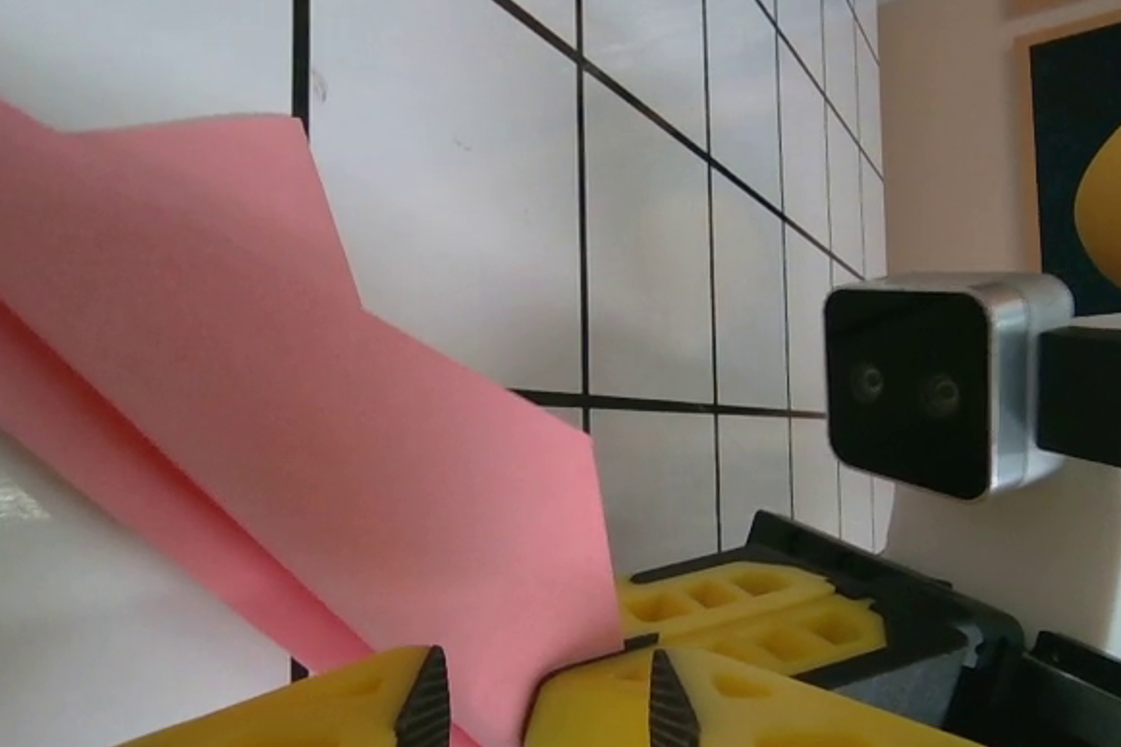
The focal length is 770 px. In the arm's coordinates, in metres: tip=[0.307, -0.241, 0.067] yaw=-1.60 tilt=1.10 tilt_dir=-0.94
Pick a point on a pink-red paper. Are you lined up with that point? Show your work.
Pink-red paper: pixel (141, 298)
Spot straight below the gripper: (257, 635)
Error right in the image ≈ -0.024 m
Error up in the image ≈ 0.050 m
Image right, in the arm's axes = (cos(yaw), sin(yaw)) = (cos(-1.60), sin(-1.60)) = (-0.029, -1.000)
Image up, in the arm's axes = (-sin(yaw), cos(yaw)) = (1.000, -0.029)
Move = error right × image right + error up × image up = -0.024 × (-0.029, -1.000) + 0.050 × (1.000, -0.029) = (0.051, 0.023) m
Target = tip + move = (0.307, -0.241) + (0.051, 0.023) = (0.358, -0.218) m
Distance to move = √(0.051² + 0.023²) = 0.056 m
Lined up (within 0.02 m)? 0.056 ≥ 0.02, so no
